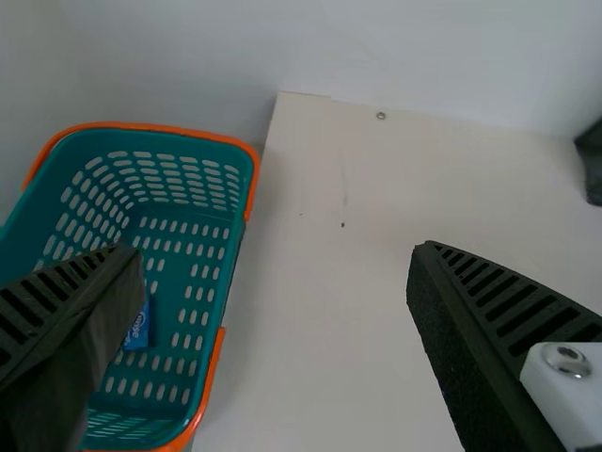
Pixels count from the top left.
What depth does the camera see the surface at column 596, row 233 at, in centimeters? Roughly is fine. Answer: 51 centimeters
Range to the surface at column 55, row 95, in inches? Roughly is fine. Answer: 23 inches
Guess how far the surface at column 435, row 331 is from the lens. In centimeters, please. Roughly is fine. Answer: 10 centimeters
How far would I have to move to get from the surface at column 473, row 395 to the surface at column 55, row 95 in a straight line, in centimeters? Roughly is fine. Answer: 71 centimeters
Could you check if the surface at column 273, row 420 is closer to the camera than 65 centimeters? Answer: Yep
